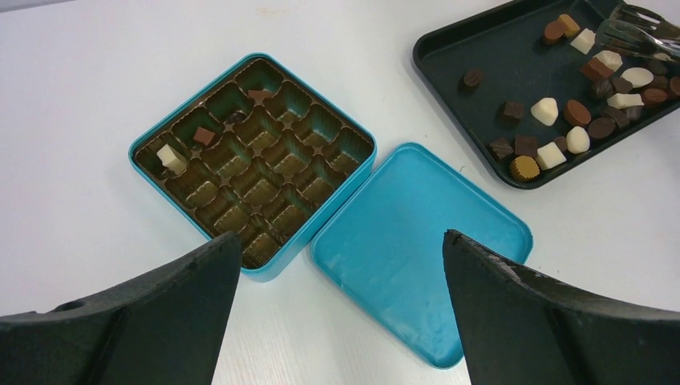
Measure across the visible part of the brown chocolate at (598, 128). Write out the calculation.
Physical span ≈ 3.5 cm
Edges: (587, 132), (614, 123)
Apparent span = √((614 − 587)² + (132 − 123)²) = 28 px
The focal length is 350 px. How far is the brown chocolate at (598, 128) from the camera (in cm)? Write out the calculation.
Distance = focal length × physical span / apparent span = 350 × 3.5 / 28 = 43.8 cm
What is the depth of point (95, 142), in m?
0.392
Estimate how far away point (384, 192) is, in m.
0.389
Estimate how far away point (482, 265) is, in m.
0.105
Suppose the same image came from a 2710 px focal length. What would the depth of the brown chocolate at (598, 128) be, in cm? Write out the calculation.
Distance = focal length × physical span / apparent span = 2710 × 3.5 / 28 = 338.8 cm
